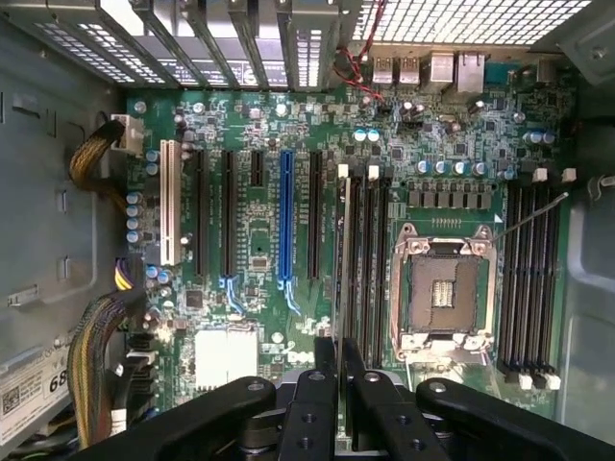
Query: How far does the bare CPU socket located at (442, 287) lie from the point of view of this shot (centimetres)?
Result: ~27.6 centimetres
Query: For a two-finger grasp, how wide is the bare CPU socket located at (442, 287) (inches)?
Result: ~1.8 inches
